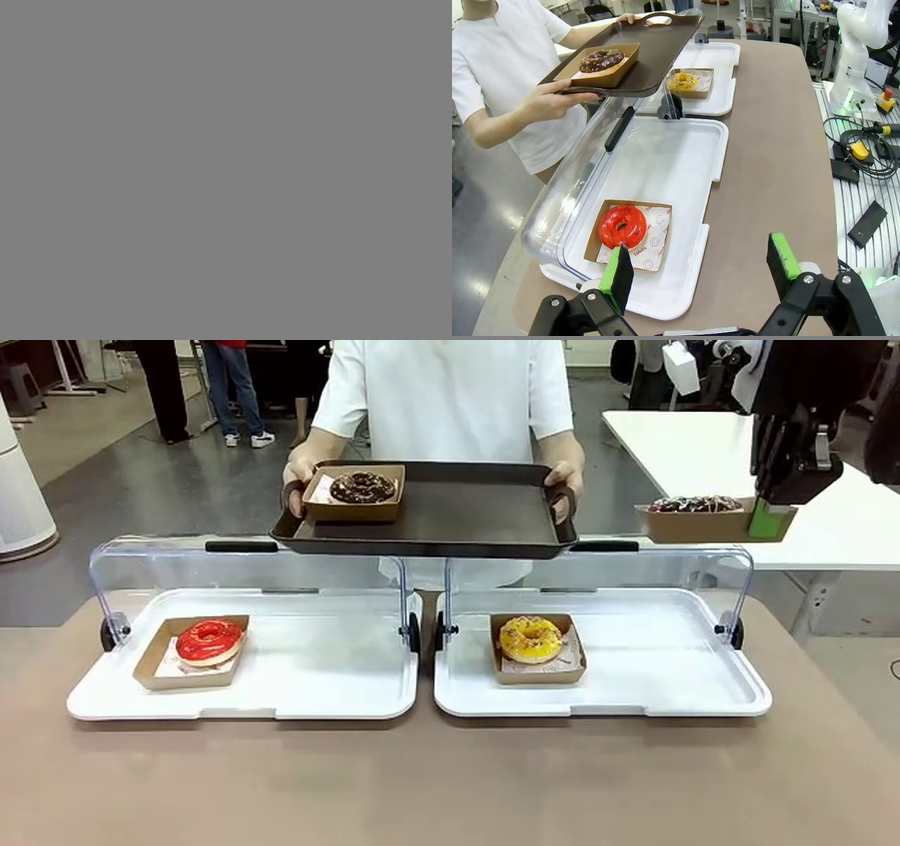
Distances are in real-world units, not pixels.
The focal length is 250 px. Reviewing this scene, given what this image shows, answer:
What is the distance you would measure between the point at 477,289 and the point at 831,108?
91.02 inches

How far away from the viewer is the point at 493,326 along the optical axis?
1.056 metres

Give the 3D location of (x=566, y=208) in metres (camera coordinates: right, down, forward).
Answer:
(-0.144, 0.049, 0.311)

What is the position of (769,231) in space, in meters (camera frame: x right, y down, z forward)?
(0.173, 0.110, 0.439)

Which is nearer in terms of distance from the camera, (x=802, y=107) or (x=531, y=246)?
(x=531, y=246)

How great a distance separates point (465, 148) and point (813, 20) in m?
3.973

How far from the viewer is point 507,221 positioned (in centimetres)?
161.2

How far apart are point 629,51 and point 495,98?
0.393m

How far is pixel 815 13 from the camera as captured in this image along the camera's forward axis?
1.622 metres

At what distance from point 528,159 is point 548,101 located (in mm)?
411

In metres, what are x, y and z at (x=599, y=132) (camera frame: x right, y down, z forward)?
(-0.121, -0.062, 0.387)

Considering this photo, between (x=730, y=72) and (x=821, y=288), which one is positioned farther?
(x=730, y=72)

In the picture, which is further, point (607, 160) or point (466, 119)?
point (466, 119)

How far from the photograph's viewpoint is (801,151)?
0.546 metres

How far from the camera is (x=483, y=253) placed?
1.442m

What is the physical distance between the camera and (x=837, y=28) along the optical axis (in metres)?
1.678

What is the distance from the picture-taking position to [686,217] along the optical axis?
0.479 metres

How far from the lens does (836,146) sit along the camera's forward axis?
701mm

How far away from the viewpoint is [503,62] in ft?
1.647

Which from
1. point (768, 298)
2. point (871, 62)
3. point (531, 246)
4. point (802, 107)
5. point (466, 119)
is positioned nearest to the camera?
point (531, 246)

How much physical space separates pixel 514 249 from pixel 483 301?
46.4 cm

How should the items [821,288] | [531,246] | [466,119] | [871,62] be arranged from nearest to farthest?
[821,288]
[531,246]
[466,119]
[871,62]

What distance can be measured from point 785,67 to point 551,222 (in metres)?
0.851
